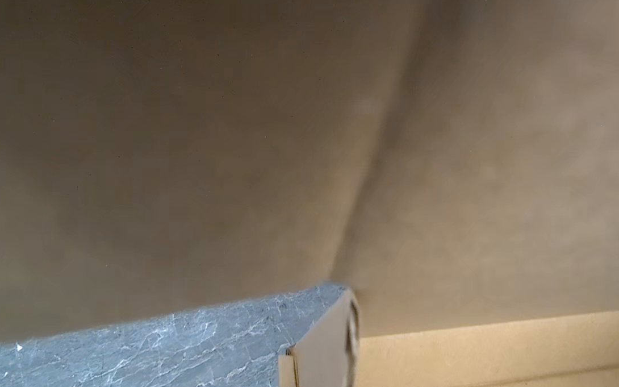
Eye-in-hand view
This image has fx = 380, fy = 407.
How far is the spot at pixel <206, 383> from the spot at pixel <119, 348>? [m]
about 0.06 metres

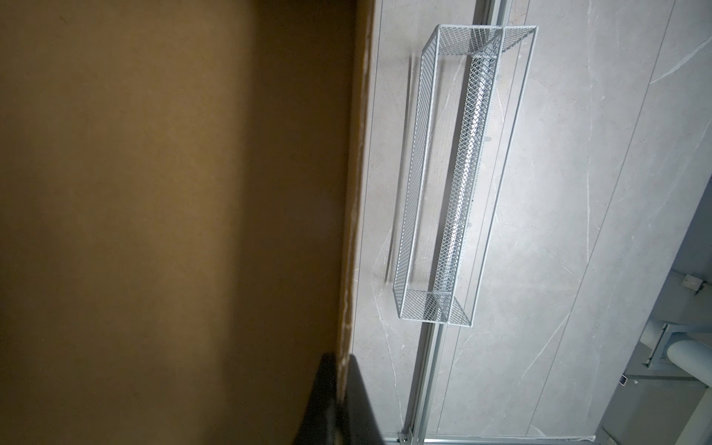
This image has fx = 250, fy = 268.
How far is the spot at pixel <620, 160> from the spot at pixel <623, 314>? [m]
about 0.36 metres

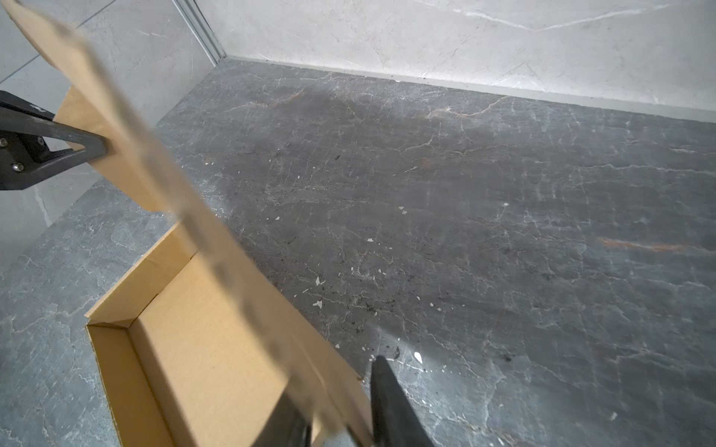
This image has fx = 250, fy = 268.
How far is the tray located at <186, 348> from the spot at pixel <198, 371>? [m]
about 0.03 metres

